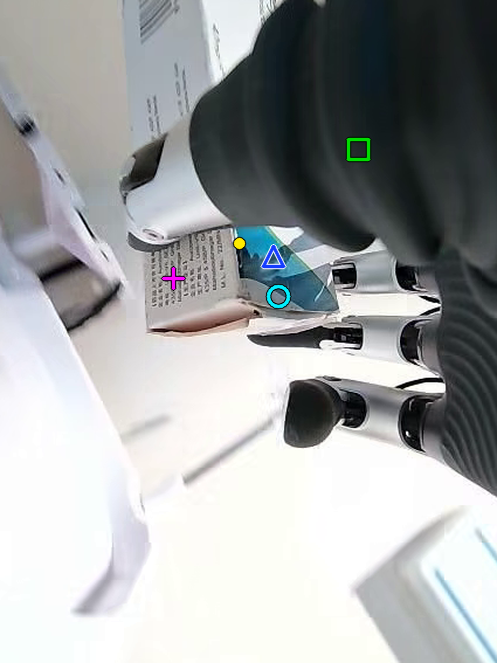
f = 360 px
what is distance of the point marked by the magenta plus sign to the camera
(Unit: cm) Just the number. 8.7
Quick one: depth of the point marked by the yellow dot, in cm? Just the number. 7.9
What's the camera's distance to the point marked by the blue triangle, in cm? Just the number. 8.4
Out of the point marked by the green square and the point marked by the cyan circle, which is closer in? point marked by the green square
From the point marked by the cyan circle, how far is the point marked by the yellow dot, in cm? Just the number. 1.6
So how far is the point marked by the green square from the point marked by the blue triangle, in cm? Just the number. 4.7
